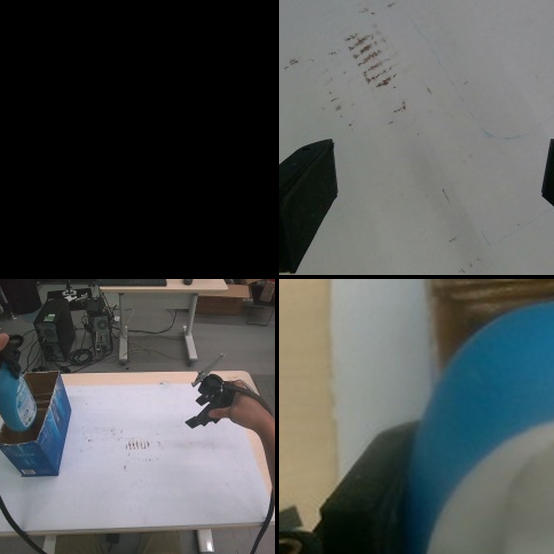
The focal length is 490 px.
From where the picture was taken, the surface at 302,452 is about 47.7 centimeters away.
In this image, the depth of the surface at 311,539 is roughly 7.9 centimeters.
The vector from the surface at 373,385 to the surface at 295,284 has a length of 12.5 centimeters.
